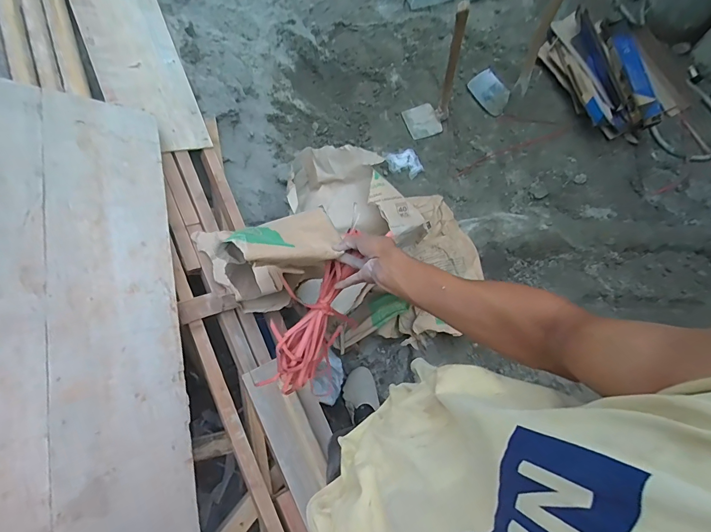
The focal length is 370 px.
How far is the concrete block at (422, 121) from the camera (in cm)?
183.0
